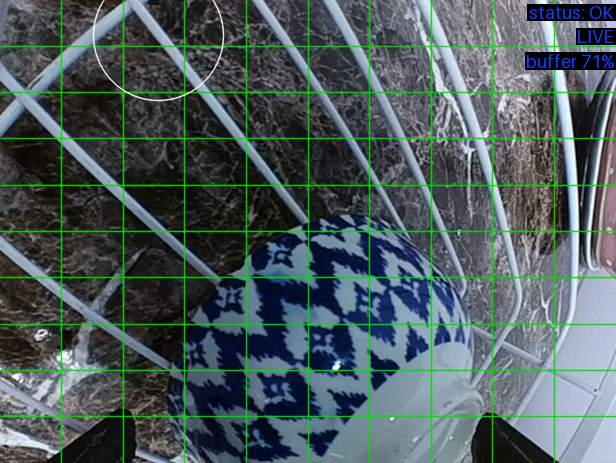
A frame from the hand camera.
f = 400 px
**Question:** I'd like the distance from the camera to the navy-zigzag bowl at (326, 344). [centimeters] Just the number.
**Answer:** 9.0

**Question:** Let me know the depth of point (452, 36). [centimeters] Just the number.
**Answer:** 17.8

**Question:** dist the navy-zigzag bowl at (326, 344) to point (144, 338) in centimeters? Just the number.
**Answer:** 7.0

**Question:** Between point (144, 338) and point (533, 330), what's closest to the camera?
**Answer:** point (144, 338)

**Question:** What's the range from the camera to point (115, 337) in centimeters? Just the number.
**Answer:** 11.7

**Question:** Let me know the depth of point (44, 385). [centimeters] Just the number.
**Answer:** 10.4

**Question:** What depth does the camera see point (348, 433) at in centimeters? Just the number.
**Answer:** 8.6

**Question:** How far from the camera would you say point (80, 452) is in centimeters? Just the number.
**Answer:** 6.6

